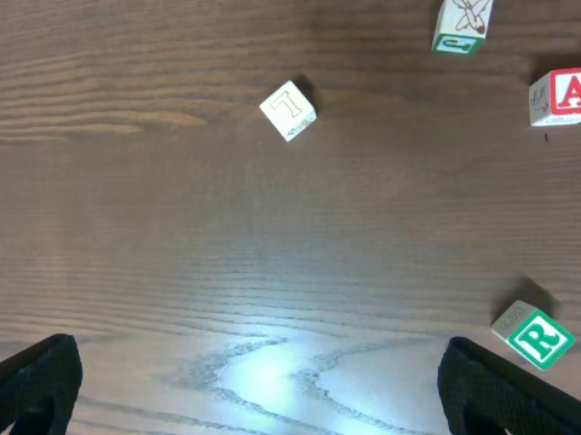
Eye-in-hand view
Question: Estimate the left/right move needed to align the gripper with the red-edged block located at (576, 86).
Answer: Right: 0.204 m.

Question: Q: Based on the wrist camera image, which vertical direction must the end effector shift to point directly at the red-edged block located at (576, 86)?
Answer: Up.

Question: I want to know how far the red-edged block located at (576, 86) is from the camera.
Answer: Approximately 0.247 m.

